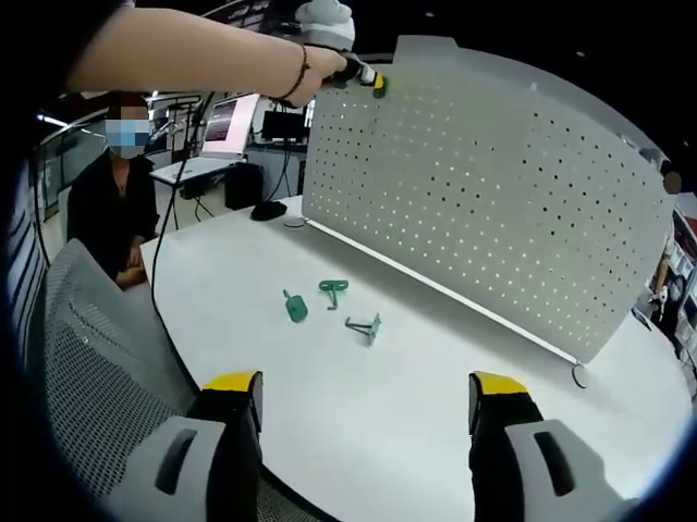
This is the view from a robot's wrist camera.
### Find the distance between point (x=357, y=206) and the camera. [inches] Leave out the unit.
17.2

### Find the distance between point (x=356, y=400) and the camera. [inches] Leave out the unit.
8.0

### Find the distance between point (x=202, y=313) and the camera. [inches] Leave out the unit.
9.9

### Find the distance between the upright pegboard seen at (x=479, y=185) and the camera. [inches] Leave out the unit.
11.5

### Find the distance between point (x=333, y=250) and the camera. [inches] Leave out the unit.
17.7

### Find the distance between point (x=187, y=271) and the camera. [inches] Leave out the unit.
12.3

